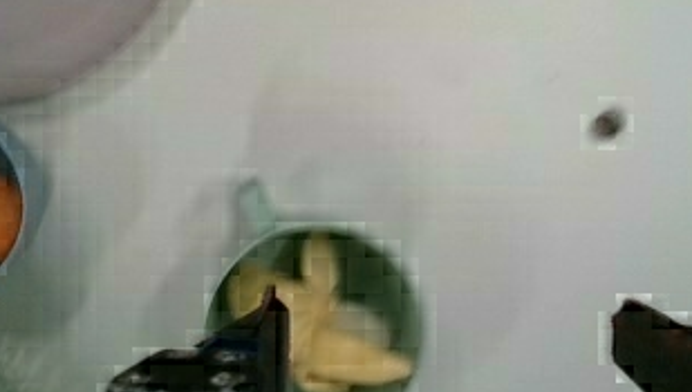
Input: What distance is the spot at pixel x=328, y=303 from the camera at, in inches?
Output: ~16 in
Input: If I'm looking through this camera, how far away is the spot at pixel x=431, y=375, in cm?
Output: ~42 cm
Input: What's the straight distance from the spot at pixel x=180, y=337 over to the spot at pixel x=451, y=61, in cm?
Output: ~24 cm
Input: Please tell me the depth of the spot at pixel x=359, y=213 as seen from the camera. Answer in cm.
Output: ~42 cm
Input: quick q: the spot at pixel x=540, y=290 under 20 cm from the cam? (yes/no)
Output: no
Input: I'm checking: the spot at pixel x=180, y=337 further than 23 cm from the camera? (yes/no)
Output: yes
